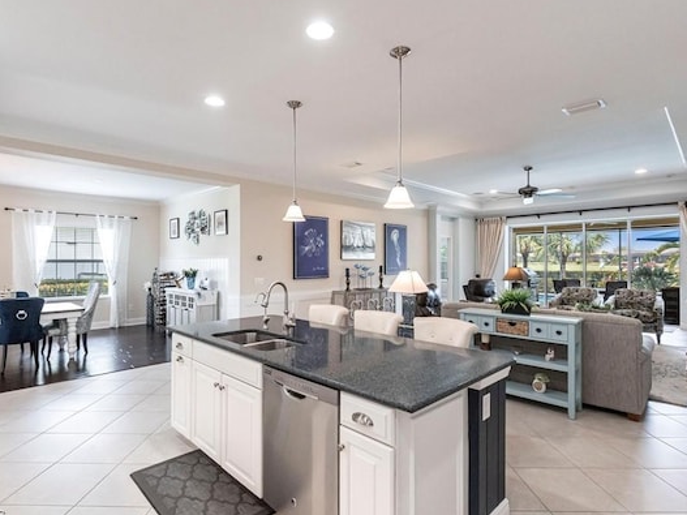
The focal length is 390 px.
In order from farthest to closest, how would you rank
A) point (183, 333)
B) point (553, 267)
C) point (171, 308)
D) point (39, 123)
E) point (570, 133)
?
point (553, 267) > point (171, 308) > point (570, 133) > point (39, 123) > point (183, 333)

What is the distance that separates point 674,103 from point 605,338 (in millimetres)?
2008

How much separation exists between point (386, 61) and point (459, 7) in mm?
638

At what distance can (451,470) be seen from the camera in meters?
1.82

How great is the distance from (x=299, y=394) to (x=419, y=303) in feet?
17.0

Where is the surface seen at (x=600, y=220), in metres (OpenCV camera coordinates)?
(5.64, -0.81, 8.80)

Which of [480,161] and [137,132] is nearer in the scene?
[137,132]

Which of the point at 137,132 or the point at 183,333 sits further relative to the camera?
the point at 137,132

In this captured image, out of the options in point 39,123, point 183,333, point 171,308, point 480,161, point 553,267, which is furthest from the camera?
point 553,267

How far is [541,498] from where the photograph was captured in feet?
7.82

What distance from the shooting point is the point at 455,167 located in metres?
5.75

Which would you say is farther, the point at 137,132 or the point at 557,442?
the point at 137,132

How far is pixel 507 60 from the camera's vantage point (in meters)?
2.53

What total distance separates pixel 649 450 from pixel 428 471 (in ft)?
7.78

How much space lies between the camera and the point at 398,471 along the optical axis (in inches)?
61.0

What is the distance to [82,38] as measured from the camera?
2.21 meters

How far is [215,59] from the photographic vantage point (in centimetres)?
248

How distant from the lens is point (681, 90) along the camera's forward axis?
2921 millimetres

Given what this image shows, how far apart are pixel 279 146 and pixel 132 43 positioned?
2.21 metres

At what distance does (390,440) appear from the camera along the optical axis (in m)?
1.55

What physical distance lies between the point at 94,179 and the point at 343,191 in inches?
158

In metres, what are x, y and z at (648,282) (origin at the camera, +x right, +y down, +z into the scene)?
(6.39, 0.52, 8.43)

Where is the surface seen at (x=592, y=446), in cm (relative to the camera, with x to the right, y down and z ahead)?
(187, 142, 303)
